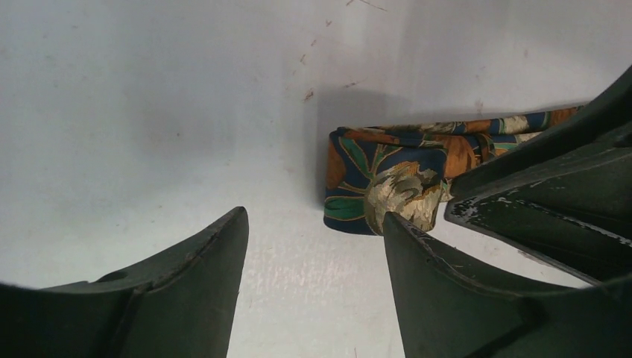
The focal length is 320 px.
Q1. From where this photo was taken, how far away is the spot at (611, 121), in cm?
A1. Close to 14.4 cm.

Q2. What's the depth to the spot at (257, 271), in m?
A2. About 0.192 m from the camera.

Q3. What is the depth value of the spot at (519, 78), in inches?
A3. Somewhere near 10.8 in.

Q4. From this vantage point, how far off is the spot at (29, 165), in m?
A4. The camera is 0.135 m from the spot at (29, 165).

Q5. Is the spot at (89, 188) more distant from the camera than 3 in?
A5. Yep

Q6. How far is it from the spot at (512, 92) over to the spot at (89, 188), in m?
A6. roughly 0.310 m

